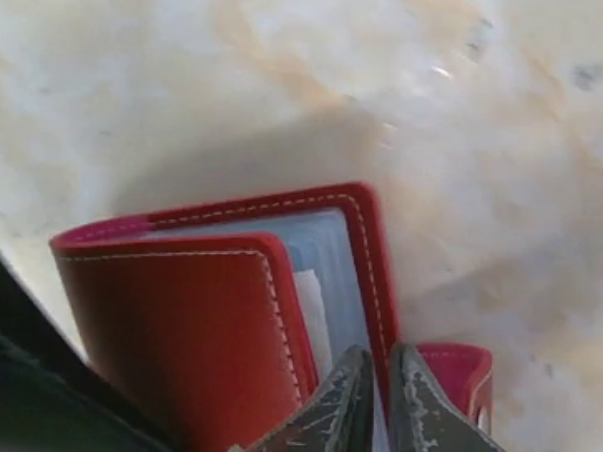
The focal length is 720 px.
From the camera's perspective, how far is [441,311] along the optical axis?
16.7 centimetres

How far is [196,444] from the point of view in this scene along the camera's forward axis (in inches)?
6.56

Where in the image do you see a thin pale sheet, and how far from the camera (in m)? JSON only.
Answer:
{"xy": [346, 299], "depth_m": 0.160}

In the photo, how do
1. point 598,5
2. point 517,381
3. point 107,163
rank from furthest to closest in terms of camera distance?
point 107,163, point 517,381, point 598,5

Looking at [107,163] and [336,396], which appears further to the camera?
[107,163]

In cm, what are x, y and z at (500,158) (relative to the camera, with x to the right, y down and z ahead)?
(4.4, -1.5, 15.5)

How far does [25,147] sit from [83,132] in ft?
0.058

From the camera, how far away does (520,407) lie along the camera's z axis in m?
0.166

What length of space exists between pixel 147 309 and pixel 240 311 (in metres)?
0.023

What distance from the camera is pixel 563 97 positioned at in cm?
14.8

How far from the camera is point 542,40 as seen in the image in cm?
14.8

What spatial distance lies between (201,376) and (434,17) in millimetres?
93

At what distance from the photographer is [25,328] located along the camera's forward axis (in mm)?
132

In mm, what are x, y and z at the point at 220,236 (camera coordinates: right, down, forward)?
(-16, 2, 146)

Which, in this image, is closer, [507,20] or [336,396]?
[336,396]

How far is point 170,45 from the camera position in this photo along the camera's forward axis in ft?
0.575

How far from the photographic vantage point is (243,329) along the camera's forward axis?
0.151m

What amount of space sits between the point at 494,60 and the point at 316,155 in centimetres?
4.6
